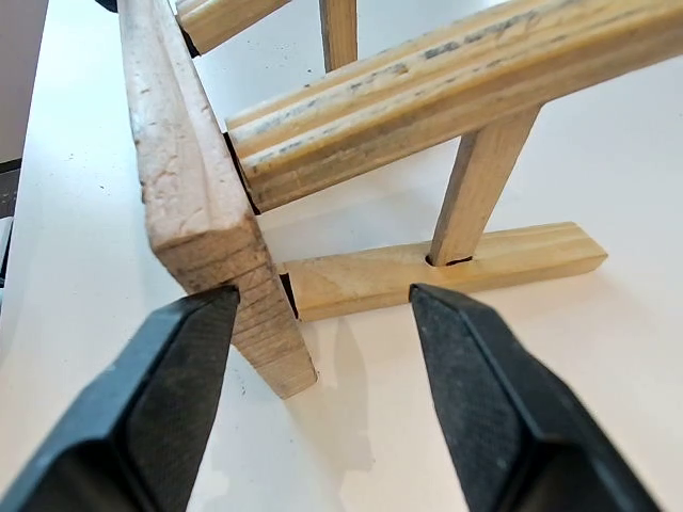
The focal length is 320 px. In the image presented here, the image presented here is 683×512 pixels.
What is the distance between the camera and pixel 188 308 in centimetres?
7.5

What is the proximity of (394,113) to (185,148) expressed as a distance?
0.06 meters

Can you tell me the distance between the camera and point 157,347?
0.06 m

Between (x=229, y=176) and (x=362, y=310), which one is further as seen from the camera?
(x=362, y=310)

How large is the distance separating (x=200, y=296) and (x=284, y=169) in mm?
44

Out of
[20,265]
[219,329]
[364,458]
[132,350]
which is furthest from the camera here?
[20,265]

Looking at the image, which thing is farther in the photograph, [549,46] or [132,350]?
[549,46]

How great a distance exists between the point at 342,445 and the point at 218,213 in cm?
13.5

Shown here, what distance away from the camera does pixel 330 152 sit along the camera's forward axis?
0.308 feet

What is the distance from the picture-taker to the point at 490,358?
0.203 ft

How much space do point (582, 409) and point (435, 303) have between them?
0.120 ft

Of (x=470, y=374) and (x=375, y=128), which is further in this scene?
(x=375, y=128)

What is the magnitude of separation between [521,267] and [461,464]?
0.531ft

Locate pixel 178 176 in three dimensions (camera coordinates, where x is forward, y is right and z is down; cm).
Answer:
(8.5, -4.1, -2.6)

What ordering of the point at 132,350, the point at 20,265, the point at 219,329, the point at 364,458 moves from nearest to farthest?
the point at 132,350, the point at 219,329, the point at 364,458, the point at 20,265

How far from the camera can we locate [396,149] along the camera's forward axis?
9.6cm

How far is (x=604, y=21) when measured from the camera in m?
0.09

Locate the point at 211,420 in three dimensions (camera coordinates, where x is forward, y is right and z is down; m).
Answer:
(0.081, -0.031, 0.037)

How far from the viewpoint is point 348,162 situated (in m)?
0.10

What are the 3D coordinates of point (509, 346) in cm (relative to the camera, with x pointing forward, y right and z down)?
(6.4, 3.4, 1.4)

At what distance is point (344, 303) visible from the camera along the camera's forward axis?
189 mm

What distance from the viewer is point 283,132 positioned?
97 millimetres

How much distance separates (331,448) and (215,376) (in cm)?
10.4
